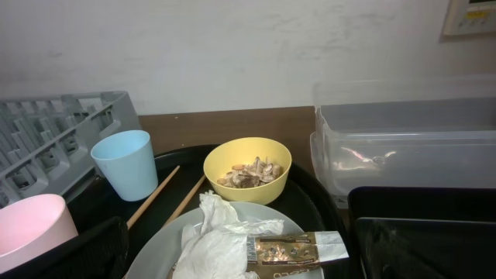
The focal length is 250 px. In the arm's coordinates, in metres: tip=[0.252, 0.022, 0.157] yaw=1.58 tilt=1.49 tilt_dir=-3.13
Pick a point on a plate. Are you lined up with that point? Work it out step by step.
Plate: pixel (155, 248)
Going straight down, the gripper lands: below the image
Offset right in the image ≈ -0.114 m
Offset up in the image ≈ 0.112 m
Image right, in the arm's axes = (cos(yaw), sin(yaw)) = (cos(1.58), sin(1.58)) = (-0.009, 1.000)
Image up, in the arm's axes = (-sin(yaw), cos(yaw)) = (-1.000, -0.009)
Move = offset right * image right + offset up * image up = -0.114 * (-0.009, 1.000) + 0.112 * (-1.000, -0.009) = (-0.111, -0.115) m
Target = tip + move = (0.252, 0.022) + (-0.111, -0.115) = (0.141, -0.093) m
Distance to move = sqrt((-0.111)^2 + (-0.115)^2) = 0.160 m
Lined up (within 0.02 m)? 0.160 >= 0.02, so no
